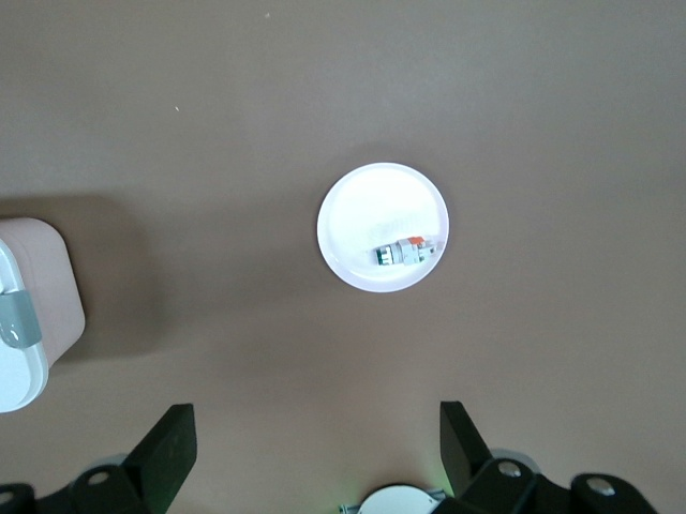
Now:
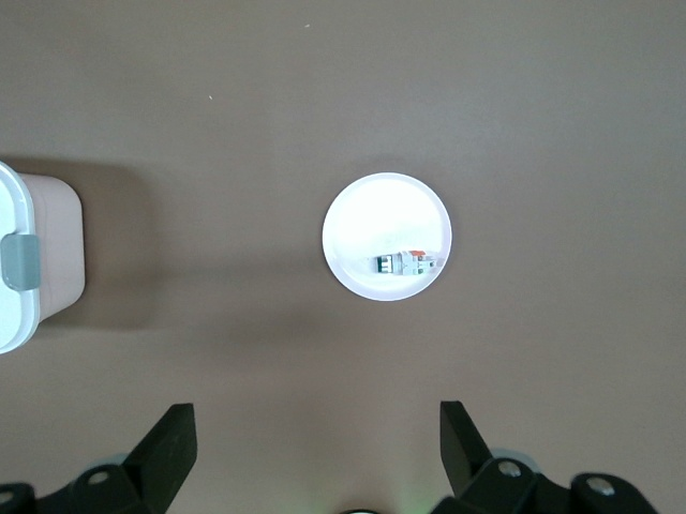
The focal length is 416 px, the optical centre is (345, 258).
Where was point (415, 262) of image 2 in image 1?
[415, 251]
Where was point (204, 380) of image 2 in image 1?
[222, 391]
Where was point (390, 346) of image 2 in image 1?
[400, 332]
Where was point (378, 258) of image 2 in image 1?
[377, 250]
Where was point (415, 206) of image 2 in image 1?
[407, 192]
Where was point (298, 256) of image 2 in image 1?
[296, 259]
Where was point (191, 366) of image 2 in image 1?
[207, 380]
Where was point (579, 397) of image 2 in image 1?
[587, 353]
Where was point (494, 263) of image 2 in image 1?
[494, 238]
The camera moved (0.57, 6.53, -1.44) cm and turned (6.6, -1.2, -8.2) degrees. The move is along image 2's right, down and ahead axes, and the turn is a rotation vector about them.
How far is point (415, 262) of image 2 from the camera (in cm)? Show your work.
Same point in image 1: (415, 251)
Lens distortion: small
Corrected for the turn = (415, 251) rotated by (-6.6, 1.2, 8.2) degrees = (421, 310)
Shift in y = 310 − 262 = 48 px
Pixels from centre = 310 − 258 = 52 px
Depth = (focal length × move down − pixels from centre × move ahead) ÷ shift = (416 × 6.53 − 52 × (-1.44)) ÷ 48 = (2716.48 − (-74.88)) ÷ 48 = 2791.36 ÷ 48 = 58.2 cm
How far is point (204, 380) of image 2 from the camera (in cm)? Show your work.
Same point in image 1: (222, 391)
Lens distortion: small
Corrected for the turn = (222, 391) rotated by (-6.6, 1.2, 8.2) degrees = (205, 425)
Shift in y = 425 − 380 = 45 px
Pixels from centre = 425 − 258 = 167 px
Depth = (focal length × move down − pixels from centre × move ahead) ÷ shift = (416 × 6.53 − 167 × (-1.44)) ÷ 45 = (2716.48 − (-240.48)) ÷ 45 = 2956.96 ÷ 45 = 65.7 cm
